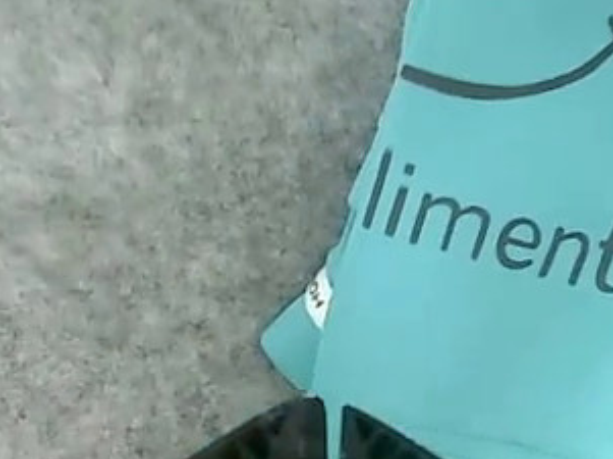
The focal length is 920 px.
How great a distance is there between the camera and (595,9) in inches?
8.63

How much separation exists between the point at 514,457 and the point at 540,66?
99mm

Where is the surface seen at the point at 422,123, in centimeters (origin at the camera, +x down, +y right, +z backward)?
(-2.5, 2.7, -21.3)

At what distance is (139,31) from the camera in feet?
0.78

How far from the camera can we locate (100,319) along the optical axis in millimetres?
251

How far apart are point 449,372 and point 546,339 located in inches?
1.04

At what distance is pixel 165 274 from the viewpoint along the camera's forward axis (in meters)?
0.25

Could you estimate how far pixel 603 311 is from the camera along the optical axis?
22.6cm

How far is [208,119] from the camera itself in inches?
9.51

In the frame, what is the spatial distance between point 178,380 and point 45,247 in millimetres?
49

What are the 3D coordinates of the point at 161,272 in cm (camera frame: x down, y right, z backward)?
(1.2, -3.8, -24.9)

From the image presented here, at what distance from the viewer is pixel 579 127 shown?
22.1 cm

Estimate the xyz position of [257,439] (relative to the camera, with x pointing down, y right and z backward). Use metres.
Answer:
(0.028, -0.007, -0.124)

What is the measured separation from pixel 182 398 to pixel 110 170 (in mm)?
65

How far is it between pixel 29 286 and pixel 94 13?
0.07 meters

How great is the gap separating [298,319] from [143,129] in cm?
6.3

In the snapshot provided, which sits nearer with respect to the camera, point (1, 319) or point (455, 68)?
point (455, 68)

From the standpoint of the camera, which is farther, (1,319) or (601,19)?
(1,319)

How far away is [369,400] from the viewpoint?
226 mm

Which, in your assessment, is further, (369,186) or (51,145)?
(51,145)

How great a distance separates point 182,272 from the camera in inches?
9.80
